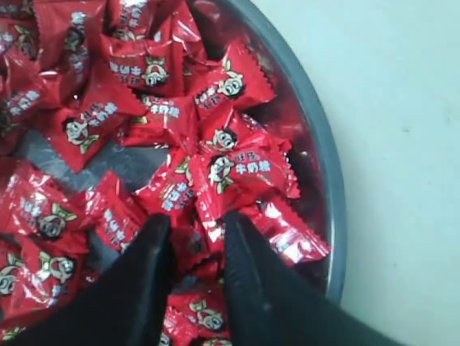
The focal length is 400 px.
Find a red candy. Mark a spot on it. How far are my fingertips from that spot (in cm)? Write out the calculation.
Where the fingertips would meet: at (198, 240), depth ≈ 12.0 cm
Red candy: at (168, 123), depth ≈ 17.3 cm
Ahead = object depth - fingertip depth = 17.3 - 12.0 = 5.3 cm
Right of the fingertips ≈ -1.3 cm
Down from the fingertips ≈ -3.7 cm
Total distance = sqrt(ahead^2 + right^2 + down^2) = sqrt(5.3^2 + (-1.3)^2 + (-3.7)^2) = 6.6 cm
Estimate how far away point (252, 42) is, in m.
0.171
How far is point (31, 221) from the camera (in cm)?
15.8
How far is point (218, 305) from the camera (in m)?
0.156
